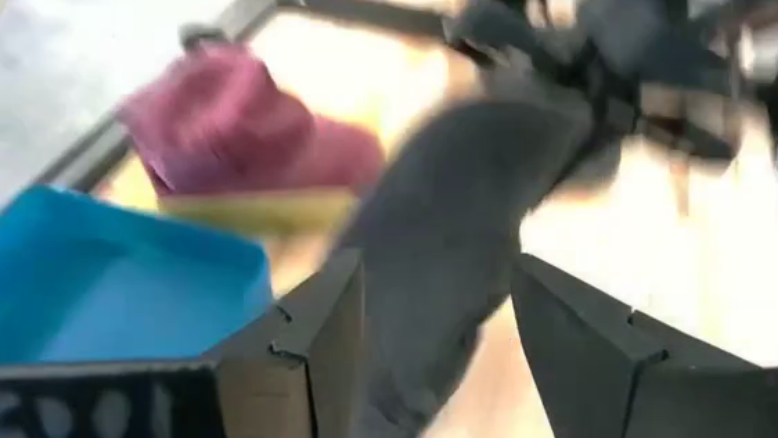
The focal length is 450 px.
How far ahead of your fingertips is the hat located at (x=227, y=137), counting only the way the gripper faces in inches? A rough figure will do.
11 inches
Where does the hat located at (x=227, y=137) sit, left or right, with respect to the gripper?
left
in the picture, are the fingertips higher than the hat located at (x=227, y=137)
no
